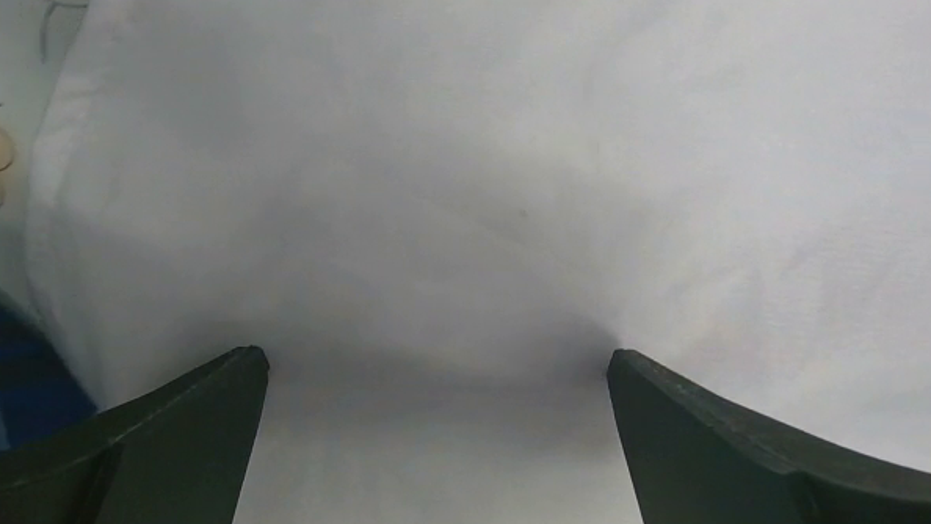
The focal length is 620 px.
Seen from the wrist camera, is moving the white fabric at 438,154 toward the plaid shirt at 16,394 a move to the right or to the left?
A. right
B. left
B
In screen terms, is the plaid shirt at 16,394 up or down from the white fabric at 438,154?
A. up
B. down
B
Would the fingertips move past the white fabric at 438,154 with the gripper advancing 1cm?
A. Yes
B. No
B
